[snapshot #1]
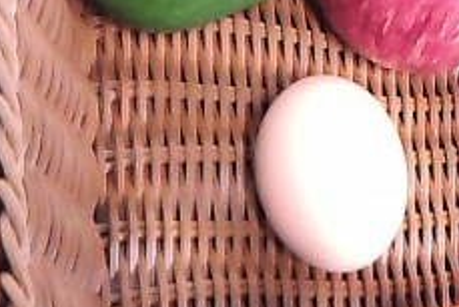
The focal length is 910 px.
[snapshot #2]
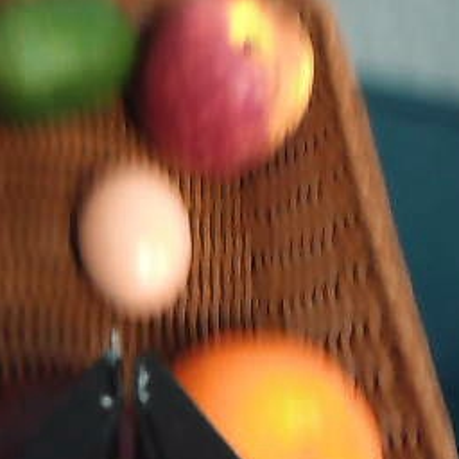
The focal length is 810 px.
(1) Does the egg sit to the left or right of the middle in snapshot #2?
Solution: Left
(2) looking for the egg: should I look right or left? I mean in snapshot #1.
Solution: Right
